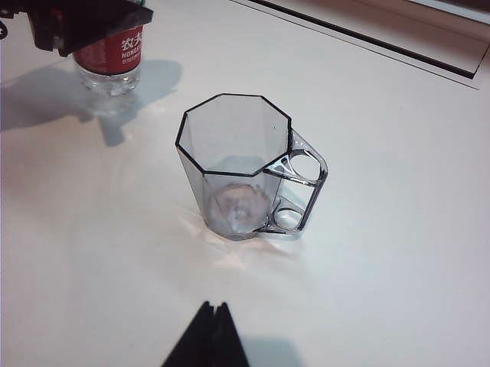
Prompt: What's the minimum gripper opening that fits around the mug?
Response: 8.9 centimetres.

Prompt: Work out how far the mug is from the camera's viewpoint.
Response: 28.7 centimetres.

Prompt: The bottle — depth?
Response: 32.5 centimetres.

